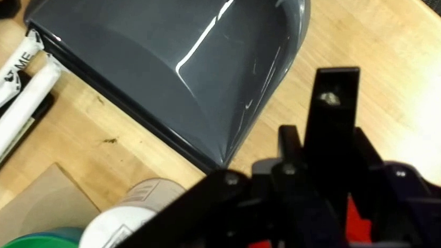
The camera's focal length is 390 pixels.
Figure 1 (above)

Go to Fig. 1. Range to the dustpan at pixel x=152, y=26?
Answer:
Around 364mm
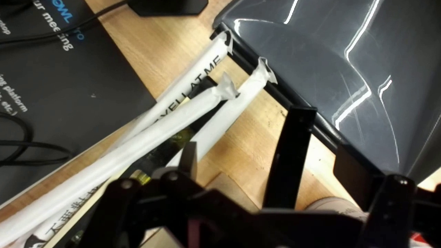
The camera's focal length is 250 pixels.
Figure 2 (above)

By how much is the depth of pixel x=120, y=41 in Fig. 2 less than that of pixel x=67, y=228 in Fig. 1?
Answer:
176mm
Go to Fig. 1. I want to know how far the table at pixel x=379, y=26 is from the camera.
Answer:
Around 354mm
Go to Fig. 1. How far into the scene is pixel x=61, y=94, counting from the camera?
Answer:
Around 387mm
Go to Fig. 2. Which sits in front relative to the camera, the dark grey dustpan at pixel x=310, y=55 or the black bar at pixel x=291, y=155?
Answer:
The black bar
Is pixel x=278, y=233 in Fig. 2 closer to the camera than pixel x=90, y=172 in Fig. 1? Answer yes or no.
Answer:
Yes
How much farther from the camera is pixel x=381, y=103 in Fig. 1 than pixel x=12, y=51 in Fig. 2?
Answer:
187mm
